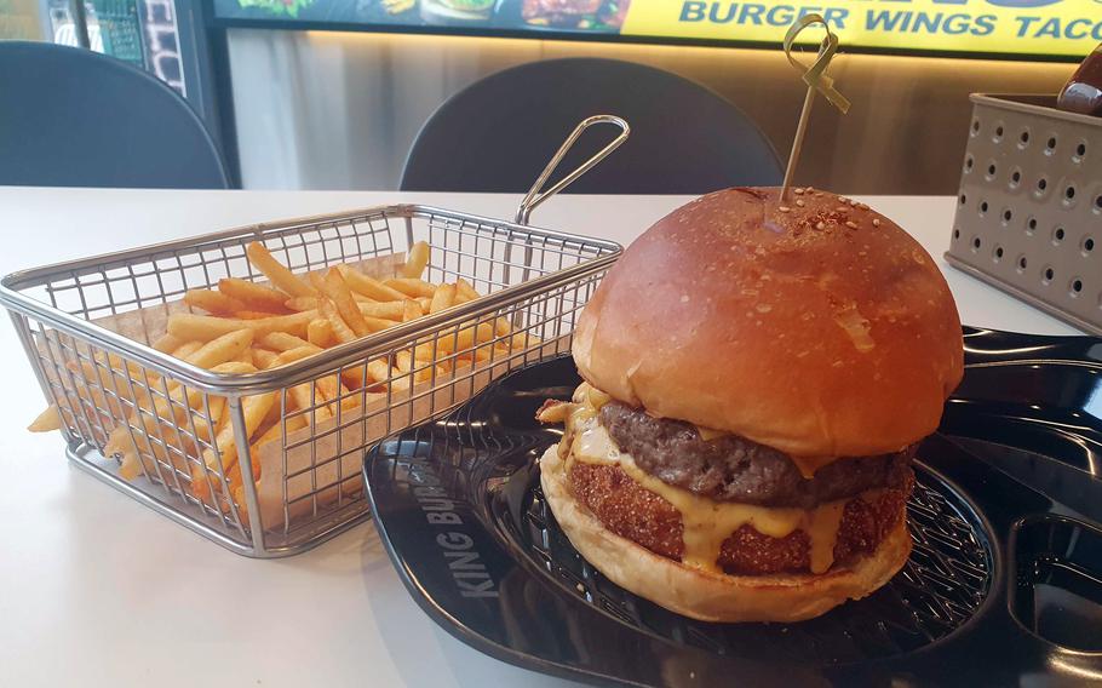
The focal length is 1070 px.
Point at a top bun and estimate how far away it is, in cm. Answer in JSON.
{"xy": [780, 326], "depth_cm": 29.6}
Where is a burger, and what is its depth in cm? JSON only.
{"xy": [753, 406], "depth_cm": 29.6}
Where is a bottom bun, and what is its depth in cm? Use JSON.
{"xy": [707, 584], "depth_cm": 30.2}
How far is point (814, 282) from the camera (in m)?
0.30
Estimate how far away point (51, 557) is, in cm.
31.9
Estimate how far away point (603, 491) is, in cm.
33.1
